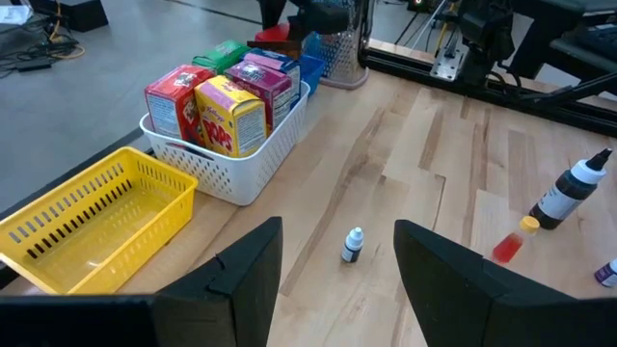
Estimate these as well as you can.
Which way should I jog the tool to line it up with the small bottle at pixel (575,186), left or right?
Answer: right
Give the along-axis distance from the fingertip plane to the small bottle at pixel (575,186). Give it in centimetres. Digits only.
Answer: 23.4
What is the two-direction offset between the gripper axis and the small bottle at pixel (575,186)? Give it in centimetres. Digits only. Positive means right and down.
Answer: [29.2, 7.6]
